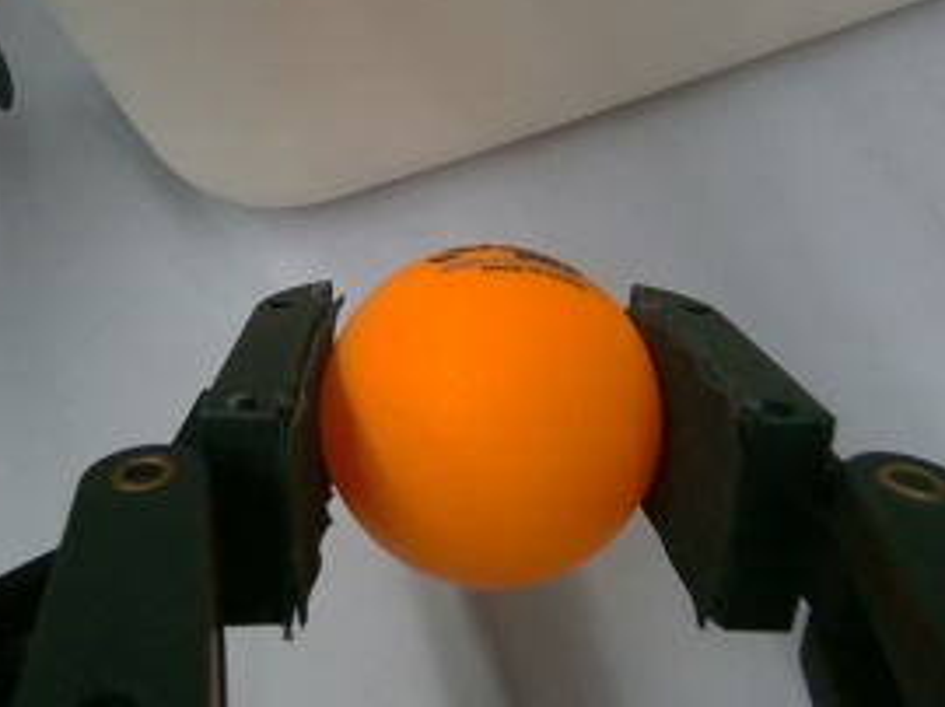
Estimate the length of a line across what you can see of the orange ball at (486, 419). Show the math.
Real size ≈ 3.3 cm
Edge pixels: (332, 351), (646, 491)
Size in the image = √((646 - 332)² + (491 - 351)²) = 344 px
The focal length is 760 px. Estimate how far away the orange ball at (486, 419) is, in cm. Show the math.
Distance from the camera = focal length · real size / size in the image = 760 · 3.3 / 344 = 7.3 cm
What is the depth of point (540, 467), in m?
0.07
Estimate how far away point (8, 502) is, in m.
0.15
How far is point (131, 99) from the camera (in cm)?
13.5
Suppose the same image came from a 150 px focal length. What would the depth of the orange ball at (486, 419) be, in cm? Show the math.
Distance from the camera = focal length · real size / size in the image = 150 · 3.3 / 344 = 1.4 cm
